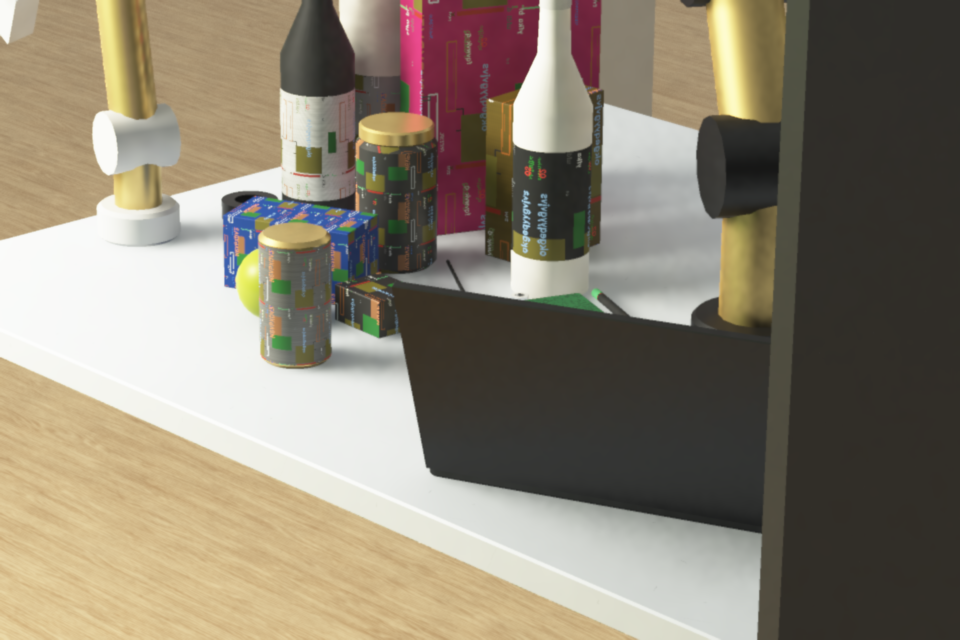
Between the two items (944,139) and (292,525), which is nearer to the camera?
(944,139)

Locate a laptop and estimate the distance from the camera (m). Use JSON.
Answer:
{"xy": [588, 404], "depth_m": 2.475}

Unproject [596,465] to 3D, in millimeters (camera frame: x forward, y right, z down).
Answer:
(2518, 95, 118)

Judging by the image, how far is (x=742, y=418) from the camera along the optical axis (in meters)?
2.421

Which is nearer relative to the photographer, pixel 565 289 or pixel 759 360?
pixel 759 360

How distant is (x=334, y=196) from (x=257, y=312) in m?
0.279

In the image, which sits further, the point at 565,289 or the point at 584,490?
the point at 565,289

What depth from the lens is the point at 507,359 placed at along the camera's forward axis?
2.477m

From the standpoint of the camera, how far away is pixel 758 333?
2.832 metres

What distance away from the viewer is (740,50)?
2.814m

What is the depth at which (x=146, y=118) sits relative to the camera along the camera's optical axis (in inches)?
123.03

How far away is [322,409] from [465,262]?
1.376ft

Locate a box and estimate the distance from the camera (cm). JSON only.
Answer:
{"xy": [368, 305], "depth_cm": 290.8}

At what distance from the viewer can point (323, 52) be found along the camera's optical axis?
122.80 inches

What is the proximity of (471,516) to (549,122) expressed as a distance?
1.825 ft

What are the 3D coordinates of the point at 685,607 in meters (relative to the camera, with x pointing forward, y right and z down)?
(2.367, 0.157, 0.220)

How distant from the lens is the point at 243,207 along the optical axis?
3034mm

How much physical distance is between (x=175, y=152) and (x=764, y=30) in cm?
66.0

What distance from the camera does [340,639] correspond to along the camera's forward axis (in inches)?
168.47
